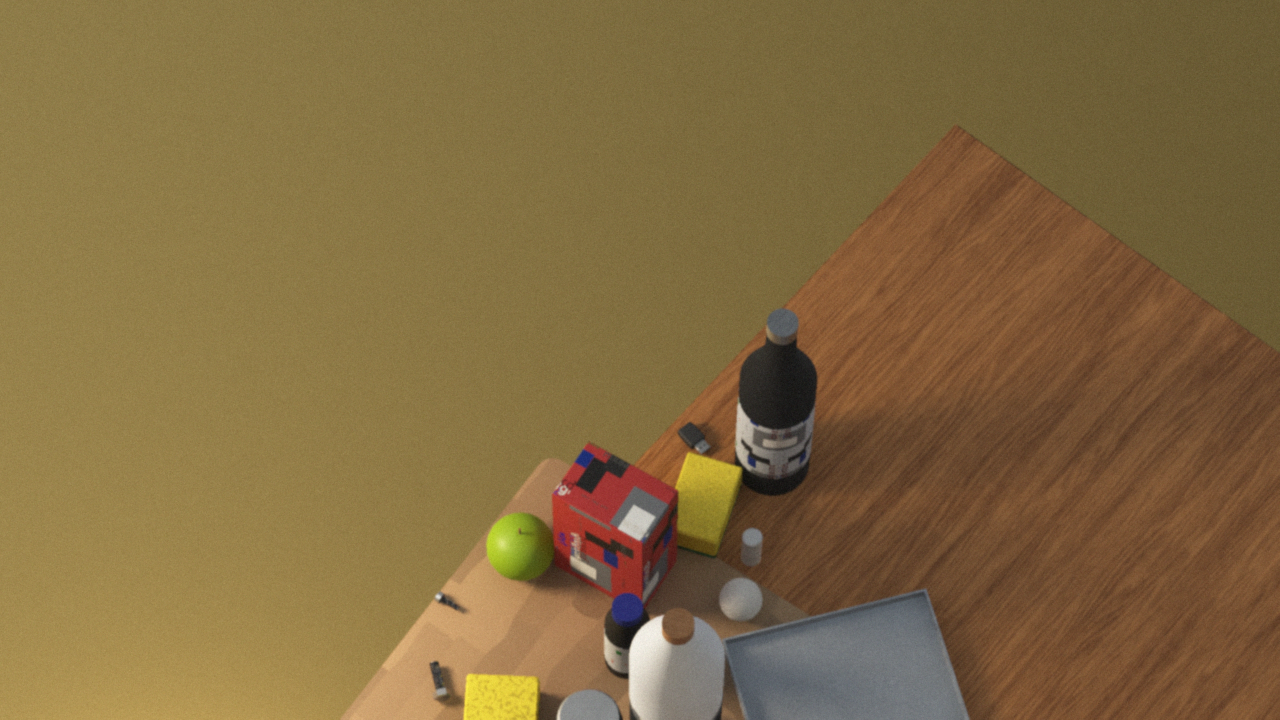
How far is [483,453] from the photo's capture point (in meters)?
4.51

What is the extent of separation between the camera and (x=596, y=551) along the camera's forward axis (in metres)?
3.66

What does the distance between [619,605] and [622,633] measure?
3.1cm

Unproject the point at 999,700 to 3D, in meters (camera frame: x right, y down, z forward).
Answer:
(0.354, 0.335, 3.691)

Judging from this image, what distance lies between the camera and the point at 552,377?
179.42 inches

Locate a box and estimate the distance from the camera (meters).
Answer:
(614, 525), 3.594 meters

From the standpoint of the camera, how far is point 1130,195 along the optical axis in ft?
15.35

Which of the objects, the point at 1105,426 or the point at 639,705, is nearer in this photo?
the point at 639,705

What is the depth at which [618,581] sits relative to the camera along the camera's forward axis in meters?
3.69

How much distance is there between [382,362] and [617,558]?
982 millimetres

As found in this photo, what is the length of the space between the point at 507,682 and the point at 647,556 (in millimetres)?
186

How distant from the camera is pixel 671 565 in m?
3.75

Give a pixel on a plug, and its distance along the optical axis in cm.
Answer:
(693,438), 381.1 cm

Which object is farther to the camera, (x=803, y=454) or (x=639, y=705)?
(x=803, y=454)

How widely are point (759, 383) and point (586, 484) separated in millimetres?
193

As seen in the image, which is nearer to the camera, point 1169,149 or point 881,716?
point 881,716

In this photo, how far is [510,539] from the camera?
3.70 m

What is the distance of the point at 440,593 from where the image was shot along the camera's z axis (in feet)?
12.24

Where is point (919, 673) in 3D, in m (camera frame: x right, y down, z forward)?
(0.276, 0.309, 3.700)
